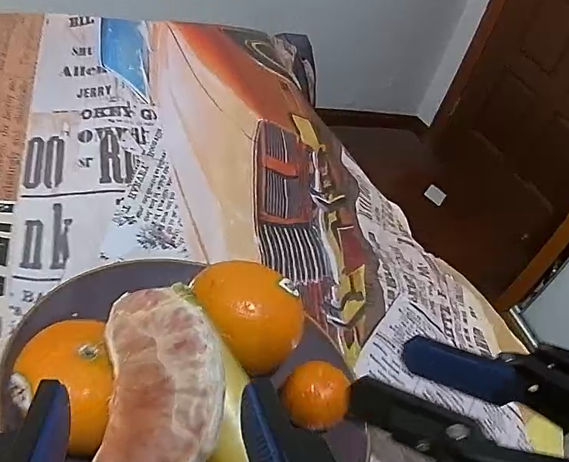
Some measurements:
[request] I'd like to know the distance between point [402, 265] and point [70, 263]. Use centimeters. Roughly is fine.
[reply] 26 cm
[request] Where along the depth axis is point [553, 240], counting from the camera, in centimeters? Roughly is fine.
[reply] 116 cm
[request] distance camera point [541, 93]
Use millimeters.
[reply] 1703 mm
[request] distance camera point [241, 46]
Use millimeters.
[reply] 516 mm
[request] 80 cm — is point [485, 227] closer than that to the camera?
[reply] No
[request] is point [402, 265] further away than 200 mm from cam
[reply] Yes
